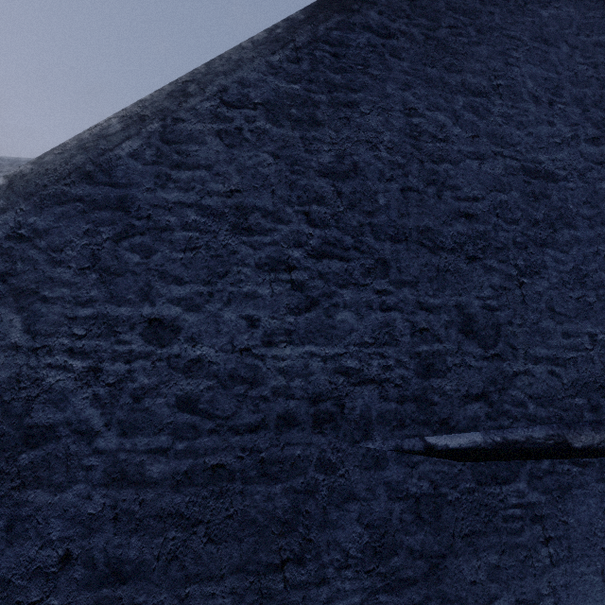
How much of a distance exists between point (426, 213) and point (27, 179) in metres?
2.88

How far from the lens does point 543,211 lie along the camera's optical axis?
2.66 meters

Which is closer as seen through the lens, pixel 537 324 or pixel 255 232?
pixel 255 232

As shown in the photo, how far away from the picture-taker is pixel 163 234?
2.08 metres

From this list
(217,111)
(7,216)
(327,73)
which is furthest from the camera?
(327,73)

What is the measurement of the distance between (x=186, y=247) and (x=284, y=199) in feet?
2.59

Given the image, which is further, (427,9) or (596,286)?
(427,9)

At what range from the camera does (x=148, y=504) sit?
5.92 ft

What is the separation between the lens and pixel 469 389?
2.27m

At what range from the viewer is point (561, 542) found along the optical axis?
7.20 feet

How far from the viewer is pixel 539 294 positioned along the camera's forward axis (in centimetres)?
250

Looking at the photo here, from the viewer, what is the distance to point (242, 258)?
214 centimetres

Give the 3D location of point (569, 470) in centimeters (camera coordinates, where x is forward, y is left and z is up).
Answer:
(230, -203, -128)

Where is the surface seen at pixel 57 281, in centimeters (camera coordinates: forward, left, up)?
(192, 156, 13)

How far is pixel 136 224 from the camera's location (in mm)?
2061

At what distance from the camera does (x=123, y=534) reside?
69.2 inches

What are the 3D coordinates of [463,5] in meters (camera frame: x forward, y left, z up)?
(2.94, -1.57, 2.89)

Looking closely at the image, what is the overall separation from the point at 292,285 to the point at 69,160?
174 cm

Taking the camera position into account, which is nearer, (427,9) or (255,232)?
(255,232)

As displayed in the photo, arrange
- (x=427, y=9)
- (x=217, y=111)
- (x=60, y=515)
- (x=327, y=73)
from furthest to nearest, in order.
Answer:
1. (x=427, y=9)
2. (x=327, y=73)
3. (x=217, y=111)
4. (x=60, y=515)

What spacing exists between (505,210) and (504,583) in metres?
2.79

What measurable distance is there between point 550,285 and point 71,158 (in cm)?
379

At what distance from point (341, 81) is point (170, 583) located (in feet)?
12.3
